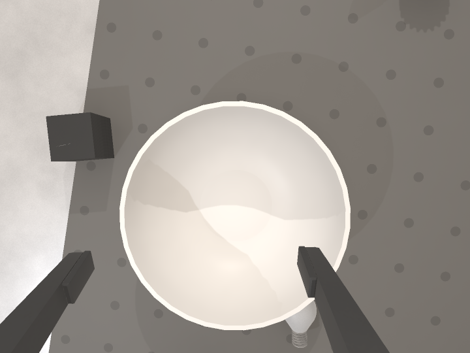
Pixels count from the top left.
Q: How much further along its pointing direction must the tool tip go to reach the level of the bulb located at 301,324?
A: 8.4 cm
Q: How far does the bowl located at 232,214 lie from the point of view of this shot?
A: 24.1 cm
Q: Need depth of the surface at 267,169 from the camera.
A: 23.7 cm
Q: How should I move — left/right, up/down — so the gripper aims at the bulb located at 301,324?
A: 6.3 cm to the right, 12.7 cm down
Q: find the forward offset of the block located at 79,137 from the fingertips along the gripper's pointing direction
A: 13.3 cm
